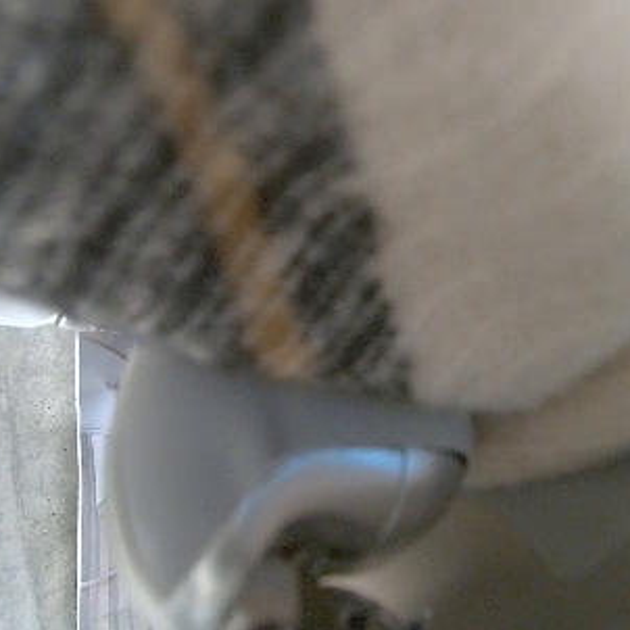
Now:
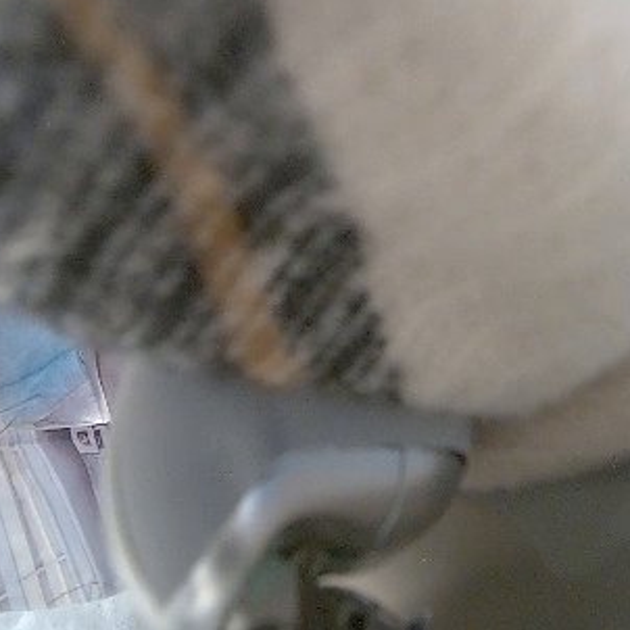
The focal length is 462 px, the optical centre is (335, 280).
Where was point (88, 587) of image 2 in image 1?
out of view
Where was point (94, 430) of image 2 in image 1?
hidden
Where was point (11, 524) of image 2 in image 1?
out of view
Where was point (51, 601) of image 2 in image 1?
out of view
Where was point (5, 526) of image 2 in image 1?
out of view
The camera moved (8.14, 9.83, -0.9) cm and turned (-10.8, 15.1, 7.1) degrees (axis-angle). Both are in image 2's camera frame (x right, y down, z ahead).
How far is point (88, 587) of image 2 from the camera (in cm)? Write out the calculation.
In image 1: out of view, so can't triangulate
Depth by eye ≈ 90.4 cm
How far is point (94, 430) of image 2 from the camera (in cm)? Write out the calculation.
In image 1: hidden, so can't triangulate
Depth by eye ≈ 79.5 cm
